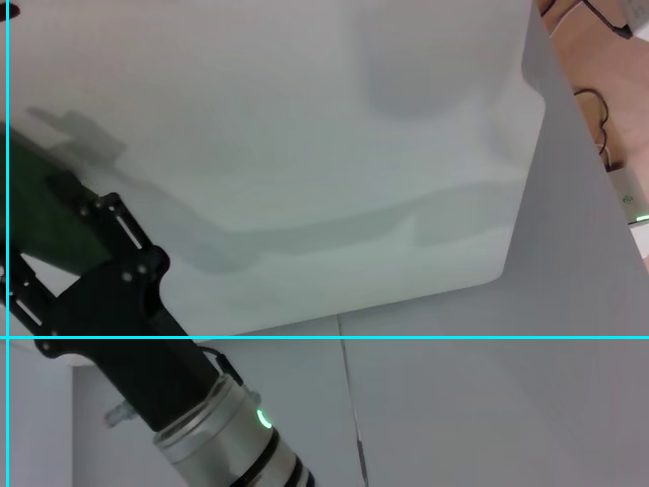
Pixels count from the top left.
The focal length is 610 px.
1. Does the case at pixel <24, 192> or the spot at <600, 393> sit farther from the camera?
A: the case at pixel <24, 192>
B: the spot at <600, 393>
B
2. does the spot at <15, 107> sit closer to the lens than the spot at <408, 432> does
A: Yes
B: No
A
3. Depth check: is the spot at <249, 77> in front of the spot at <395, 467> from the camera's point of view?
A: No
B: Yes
B
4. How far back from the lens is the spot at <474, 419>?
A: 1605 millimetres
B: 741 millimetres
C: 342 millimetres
B
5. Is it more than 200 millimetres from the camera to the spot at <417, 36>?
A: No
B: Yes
B
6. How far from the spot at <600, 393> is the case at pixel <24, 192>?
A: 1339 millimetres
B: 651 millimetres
B
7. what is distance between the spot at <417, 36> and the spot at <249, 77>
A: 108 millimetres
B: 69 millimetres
A
